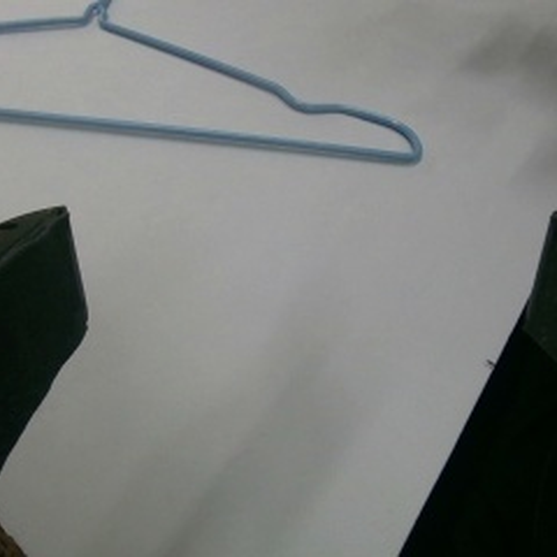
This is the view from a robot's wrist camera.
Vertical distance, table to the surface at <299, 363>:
0.0 inches
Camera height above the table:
6.4 inches
